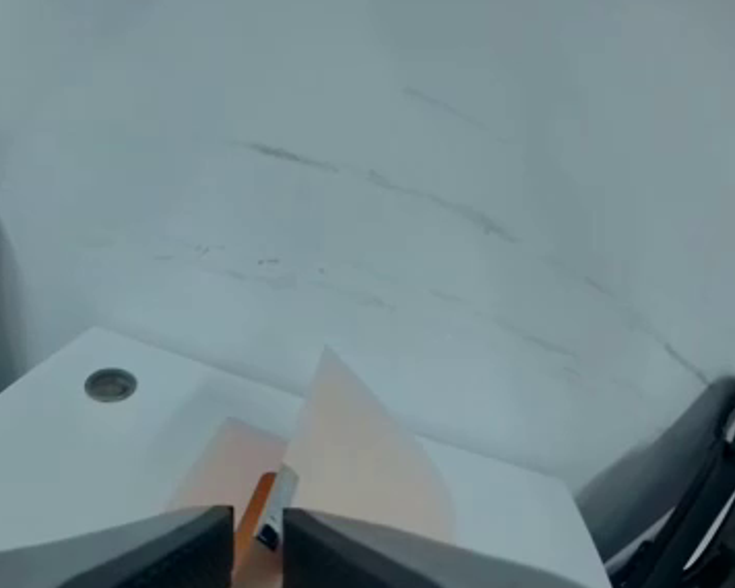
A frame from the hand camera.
### The spot at pixel (302, 157) or the spot at pixel (67, 549): which one is nearer the camera?
spot at pixel (67, 549)

### From where this photo was taken, how far away is the spot at pixel (345, 345) (centimetres)? Number only.
43.9

### Please report the distance between the lens and the spot at pixel (432, 215). In centimetres, please. Number only.
39.7

